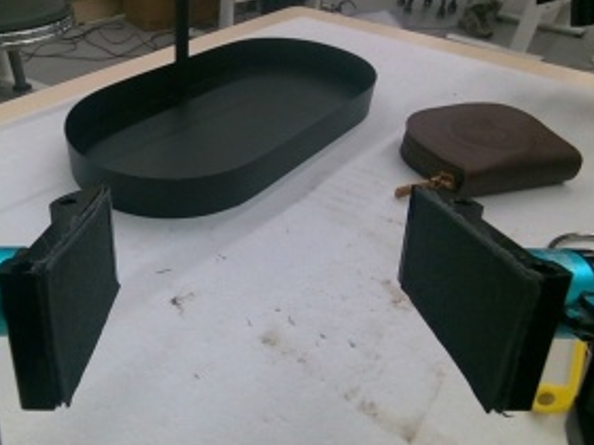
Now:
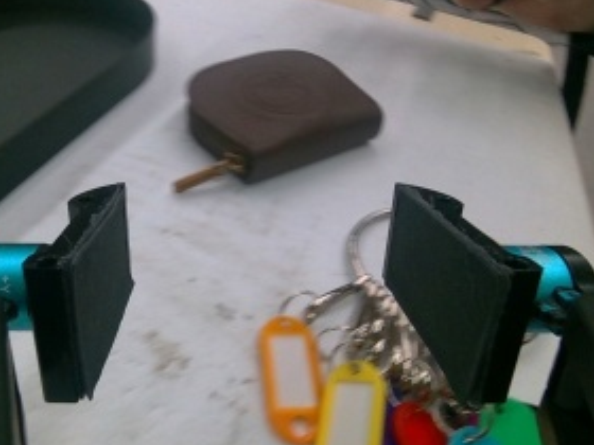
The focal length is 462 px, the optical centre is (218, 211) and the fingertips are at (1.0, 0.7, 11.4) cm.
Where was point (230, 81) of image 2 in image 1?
[442, 121]
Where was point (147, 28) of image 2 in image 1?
[370, 82]
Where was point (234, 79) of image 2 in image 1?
[445, 120]
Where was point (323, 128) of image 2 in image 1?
[525, 162]
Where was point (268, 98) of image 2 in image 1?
[475, 136]
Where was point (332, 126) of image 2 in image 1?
[533, 161]
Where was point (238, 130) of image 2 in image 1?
[451, 155]
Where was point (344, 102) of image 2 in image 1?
[545, 145]
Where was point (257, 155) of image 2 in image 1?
[468, 175]
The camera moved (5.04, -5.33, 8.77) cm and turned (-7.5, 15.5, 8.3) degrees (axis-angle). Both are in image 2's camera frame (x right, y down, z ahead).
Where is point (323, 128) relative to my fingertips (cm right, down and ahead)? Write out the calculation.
Match in image 1: (525, 162)
Lens distortion: small
With the camera's turn undone = (525, 162) rotated by (7.5, -15.5, -8.3) degrees = (362, 78)
Shift in y = 78 − 128 = -50 px
Pixels from centre = 78 − 211 = -133 px
Depth = (focal length × move down − pixels from centre × move ahead) ÷ shift = (462 × (-5.33) − (-133) × 8.77) ÷ (-50) = (-2462.46 − (-1166.41)) ÷ (-50) = -1296.05 ÷ (-50) = 25.9 cm
Right of the camera = (x − centre x) × depth ÷ focal length = (323 − 218) × 25.9 ÷ 462 = 5.9 cm
Down from the camera = (y − centre y) × depth ÷ focal length = (128 − 211) × 25.9 ÷ 462 = -4.7 cm
From the fingertips = (right, down, depth) − fingertips = (5.9, -4.7, 25.9) − (1.0, 0.7, 11.4) = (4.9, -5.4, 14.5) cm
If I closed now, would that point be between the fingertips? no
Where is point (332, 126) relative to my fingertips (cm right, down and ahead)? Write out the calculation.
Match in image 1: (533, 161)
Lens distortion: small
With the camera's turn undone = (533, 161) rotated by (7.5, -15.5, -8.3) degrees = (368, 77)
Shift in y = 77 − 126 = -49 px
Pixels from centre = 77 − 211 = -134 px
Depth = (focal length × move down − pixels from centre × move ahead) ÷ shift = (462 × (-5.33) − (-134) × 8.77) ÷ (-49) = (-2462.46 − (-1175.18)) ÷ (-49) = -1287.28 ÷ (-49) = 26.3 cm
Right of the camera = (x − centre x) × depth ÷ focal length = (332 − 218) × 26.3 ÷ 462 = 6.5 cm
Down from the camera = (y − centre y) × depth ÷ focal length = (126 − 211) × 26.3 ÷ 462 = -4.8 cm
From the fingertips = (right, down, depth) − fingertips = (6.5, -4.8, 26.3) − (1.0, 0.7, 11.4) = (5.5, -5.5, 14.9) cm
If I closed now, would that point be between the fingertips? no
